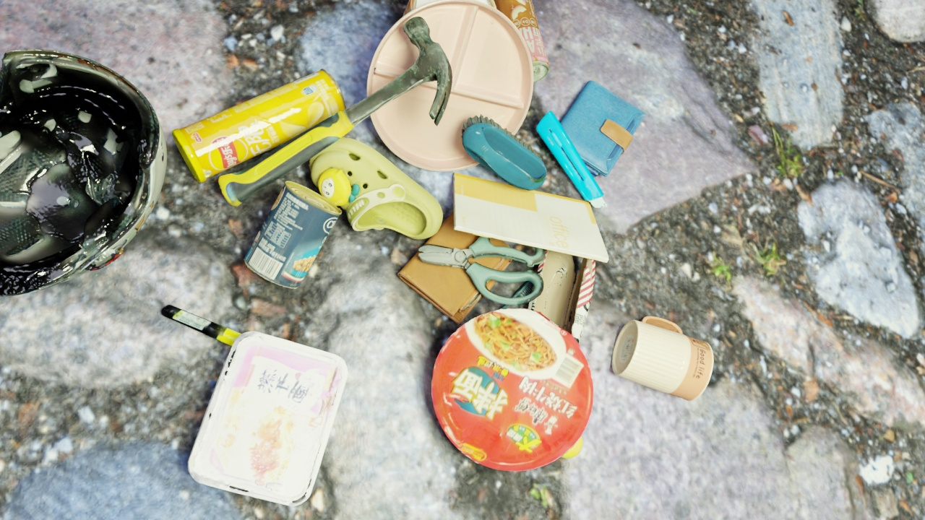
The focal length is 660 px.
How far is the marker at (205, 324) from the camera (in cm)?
80.0
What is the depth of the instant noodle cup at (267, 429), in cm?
76.4
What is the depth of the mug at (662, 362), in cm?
89.4
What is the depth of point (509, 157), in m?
0.876
